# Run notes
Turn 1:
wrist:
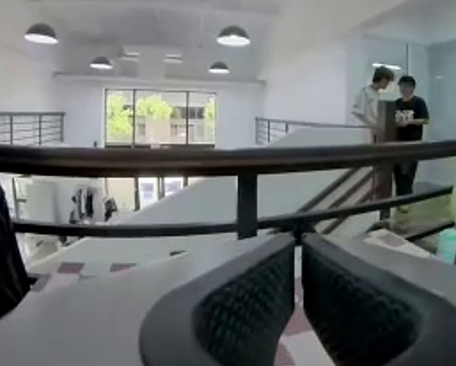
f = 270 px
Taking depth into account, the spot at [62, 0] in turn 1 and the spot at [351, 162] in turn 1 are 639 centimetres apart.
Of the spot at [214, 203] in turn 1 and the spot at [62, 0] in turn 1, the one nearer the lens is the spot at [214, 203] in turn 1.
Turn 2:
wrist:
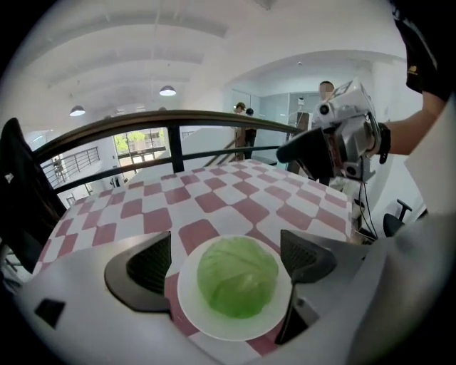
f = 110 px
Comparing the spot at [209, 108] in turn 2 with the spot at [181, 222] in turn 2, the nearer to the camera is the spot at [181, 222] in turn 2.
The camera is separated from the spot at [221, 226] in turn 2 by 21 centimetres.
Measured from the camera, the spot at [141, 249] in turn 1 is 222 centimetres away.
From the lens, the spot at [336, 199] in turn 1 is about 247 centimetres away.
